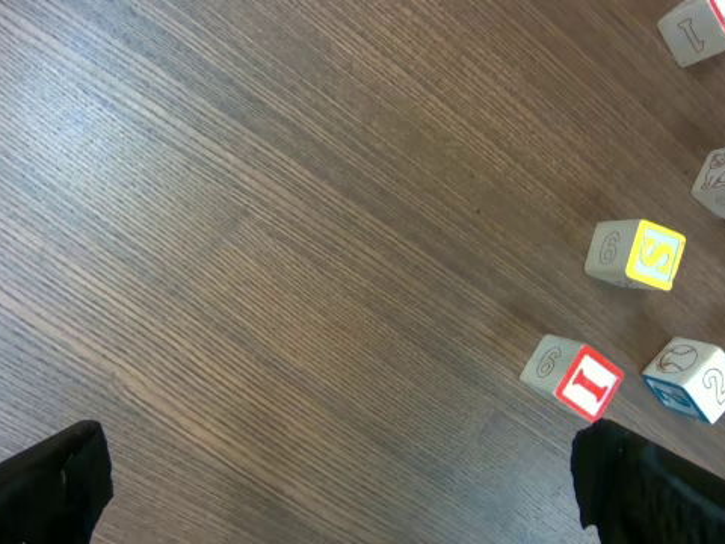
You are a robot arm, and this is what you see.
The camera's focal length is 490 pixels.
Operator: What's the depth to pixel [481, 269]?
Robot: 25.7 cm.
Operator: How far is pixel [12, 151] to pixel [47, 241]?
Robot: 4.0 cm.
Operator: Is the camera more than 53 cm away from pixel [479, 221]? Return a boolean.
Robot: False
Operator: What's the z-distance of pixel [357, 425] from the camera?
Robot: 24.3 cm.
